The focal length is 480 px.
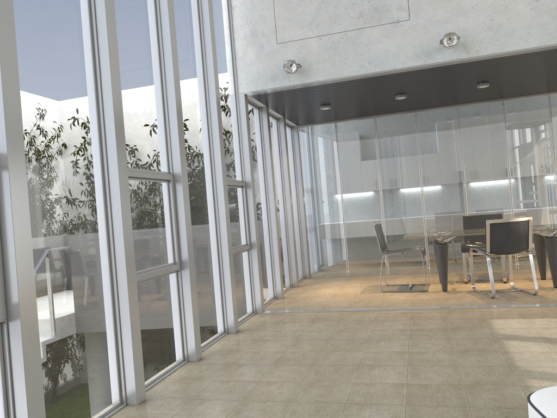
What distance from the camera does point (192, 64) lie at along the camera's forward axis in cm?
478

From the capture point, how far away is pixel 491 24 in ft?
16.8

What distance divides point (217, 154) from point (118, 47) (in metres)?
1.66

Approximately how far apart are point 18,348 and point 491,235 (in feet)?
16.4

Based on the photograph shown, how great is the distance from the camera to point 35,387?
2.42 meters

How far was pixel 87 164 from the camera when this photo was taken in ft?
10.2

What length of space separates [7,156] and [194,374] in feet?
7.22

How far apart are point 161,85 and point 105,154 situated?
3.73ft

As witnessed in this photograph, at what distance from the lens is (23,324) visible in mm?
2374

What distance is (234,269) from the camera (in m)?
5.41

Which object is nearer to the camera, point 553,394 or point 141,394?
point 553,394

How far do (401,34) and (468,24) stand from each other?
697 millimetres

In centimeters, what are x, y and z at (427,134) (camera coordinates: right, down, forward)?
(244, -122, 793)

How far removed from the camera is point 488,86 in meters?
6.45

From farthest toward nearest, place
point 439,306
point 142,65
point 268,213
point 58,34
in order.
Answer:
point 268,213, point 439,306, point 142,65, point 58,34

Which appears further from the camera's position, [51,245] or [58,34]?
[58,34]

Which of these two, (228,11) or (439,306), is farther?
(228,11)

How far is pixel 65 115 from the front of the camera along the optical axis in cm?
295

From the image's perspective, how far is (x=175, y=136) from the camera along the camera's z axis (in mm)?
4129

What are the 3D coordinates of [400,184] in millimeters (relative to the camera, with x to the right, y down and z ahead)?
(2043, -414, 8071)

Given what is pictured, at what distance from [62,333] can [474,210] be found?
264 inches

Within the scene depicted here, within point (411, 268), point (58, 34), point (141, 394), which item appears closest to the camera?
point (58, 34)

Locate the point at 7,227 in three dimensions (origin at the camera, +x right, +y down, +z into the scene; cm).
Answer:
(-133, 9, 237)
